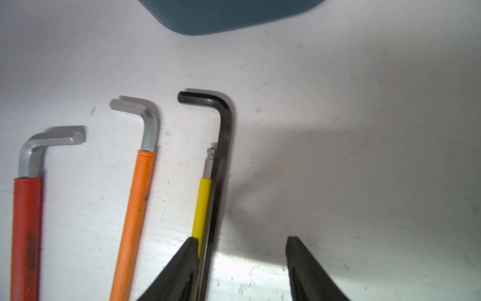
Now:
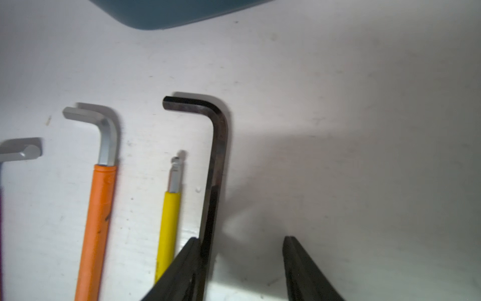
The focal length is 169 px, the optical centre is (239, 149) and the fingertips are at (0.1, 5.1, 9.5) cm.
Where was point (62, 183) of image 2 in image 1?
[103, 167]
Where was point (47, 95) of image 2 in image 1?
[93, 88]
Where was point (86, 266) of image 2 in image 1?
[127, 239]
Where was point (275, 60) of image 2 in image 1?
[299, 65]
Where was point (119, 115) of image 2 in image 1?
[158, 108]
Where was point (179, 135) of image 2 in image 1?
[212, 127]
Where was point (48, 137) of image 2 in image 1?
[92, 125]
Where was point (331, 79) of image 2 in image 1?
[346, 83]
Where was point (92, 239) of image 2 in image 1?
[134, 215]
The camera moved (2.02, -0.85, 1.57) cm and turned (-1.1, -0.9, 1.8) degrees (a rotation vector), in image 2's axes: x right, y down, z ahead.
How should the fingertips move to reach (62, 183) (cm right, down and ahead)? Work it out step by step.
Match in image 1: (103, 167)
Lens distortion: small
With the camera's turn undone = (103, 167) rotated by (1.1, 0.9, -1.8) degrees = (108, 168)
Parallax in x = 108 − 62 = 46 px
Pixels from centre = 108 − 239 = -131 px
Depth = (focal length × move right − pixels from centre × move ahead) / parallax = (169 × 2.02 − (-131) × 1.57) / 46 = (341.38 − (-205.67)) / 46 = 547.05 / 46 = 11.9 cm
Right of the camera = (x − centre x) × depth / focal length = (62 − 239) × 11.9 / 169 = -12.5 cm
Down from the camera = (y − centre y) × depth / focal length = (183 − 149) × 11.9 / 169 = 2.4 cm
Offset = (right, down, depth) − fingertips = (-12.5, 2.4, 11.9) − (0.1, 5.1, 9.5) = (-12.6, -2.7, 2.4) cm
Would the fingertips close on that exact spot? no
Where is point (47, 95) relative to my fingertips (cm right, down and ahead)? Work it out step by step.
Match in image 1: (93, 88)
Lens distortion: small
With the camera's turn undone = (93, 88) rotated by (1.1, 0.9, -1.8) degrees = (95, 90)
Parallax in x = 95 − 47 = 48 px
Pixels from centre = 95 − 239 = -144 px
Depth = (focal length × move right − pixels from centre × move ahead) / parallax = (169 × 2.02 − (-144) × 1.57) / 48 = (341.38 − (-226.08)) / 48 = 567.46 / 48 = 11.8 cm
Right of the camera ≈ -13.5 cm
Down from the camera ≈ -3.5 cm
Offset = (right, down, depth) − fingertips = (-13.5, -3.5, 11.8) − (0.1, 5.1, 9.5) = (-13.6, -8.6, 2.3) cm
Would the fingertips close on that exact spot? no
